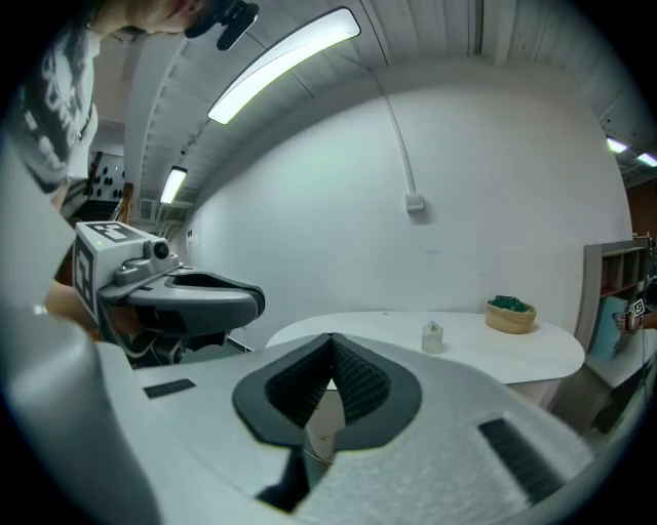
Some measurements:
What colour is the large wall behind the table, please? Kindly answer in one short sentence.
The wall is white.
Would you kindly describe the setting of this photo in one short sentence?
It is an indoor room with a large plain wall, a table and overhead lights.
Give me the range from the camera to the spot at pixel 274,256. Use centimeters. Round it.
130 centimetres
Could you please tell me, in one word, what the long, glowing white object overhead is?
Light
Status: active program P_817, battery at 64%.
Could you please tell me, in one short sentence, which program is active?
The active program is P_817.
